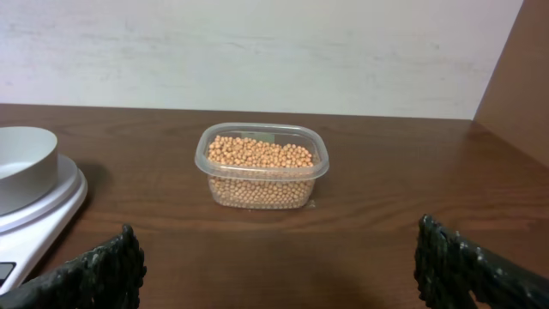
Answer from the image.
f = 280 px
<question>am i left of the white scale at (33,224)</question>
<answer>No</answer>
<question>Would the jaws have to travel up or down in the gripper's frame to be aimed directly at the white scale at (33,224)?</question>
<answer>Down</answer>
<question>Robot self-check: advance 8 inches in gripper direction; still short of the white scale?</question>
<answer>No</answer>
